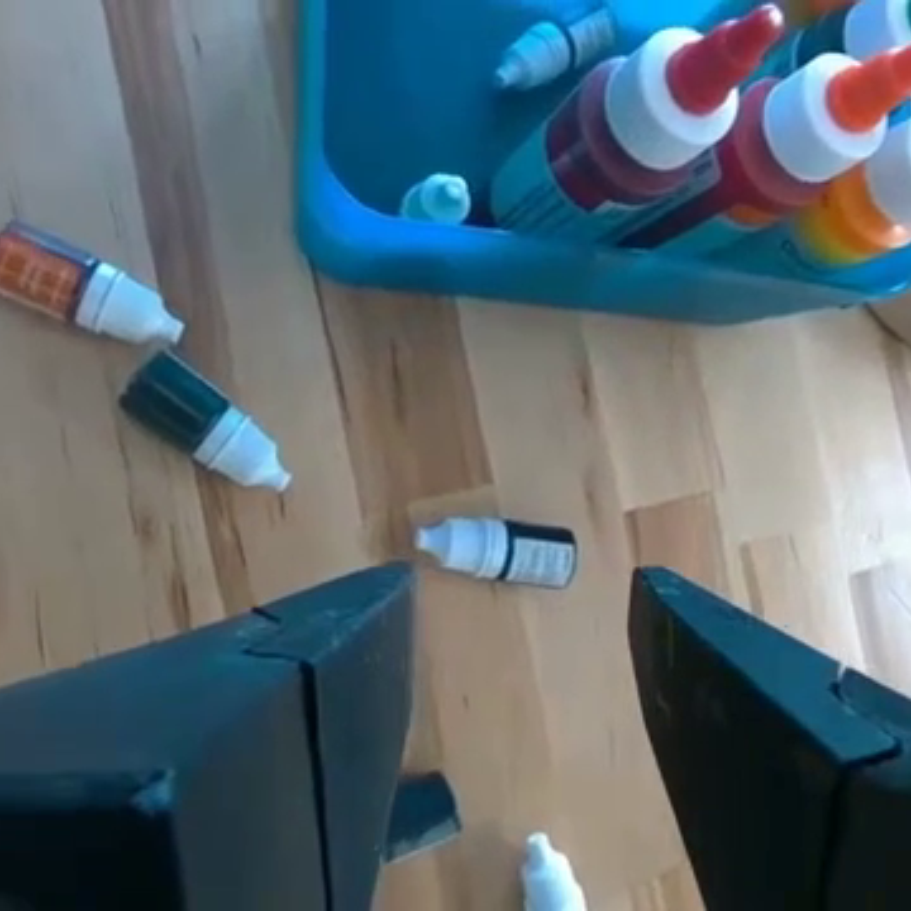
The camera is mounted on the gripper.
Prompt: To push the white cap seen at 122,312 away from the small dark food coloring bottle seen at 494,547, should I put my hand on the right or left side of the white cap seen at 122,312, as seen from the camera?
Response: Right.

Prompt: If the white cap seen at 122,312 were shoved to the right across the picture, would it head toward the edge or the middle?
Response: The middle.

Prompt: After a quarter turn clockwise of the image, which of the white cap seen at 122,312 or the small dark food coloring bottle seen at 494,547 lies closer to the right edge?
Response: The white cap.

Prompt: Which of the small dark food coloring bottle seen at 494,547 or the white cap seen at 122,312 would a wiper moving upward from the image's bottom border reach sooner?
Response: The small dark food coloring bottle.

